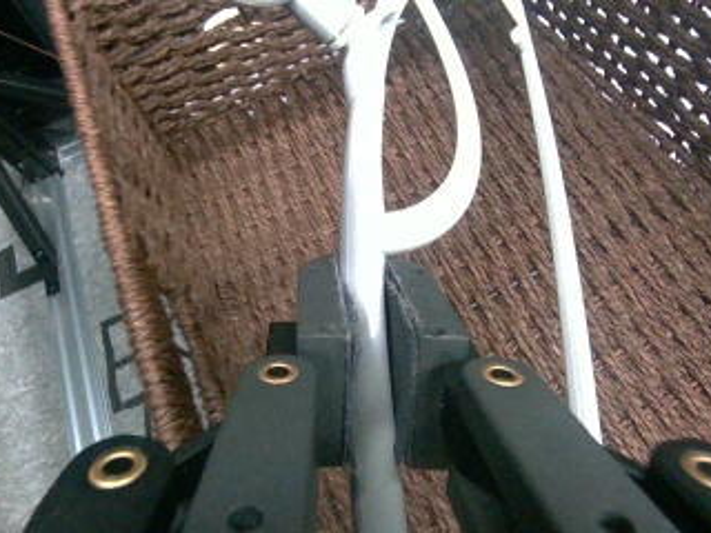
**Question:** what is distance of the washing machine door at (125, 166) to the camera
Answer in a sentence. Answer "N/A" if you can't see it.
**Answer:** N/A

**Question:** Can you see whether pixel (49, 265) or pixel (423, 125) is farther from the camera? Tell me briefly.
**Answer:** Pixel (49, 265).

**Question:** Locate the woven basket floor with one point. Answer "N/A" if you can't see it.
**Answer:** (236, 223)

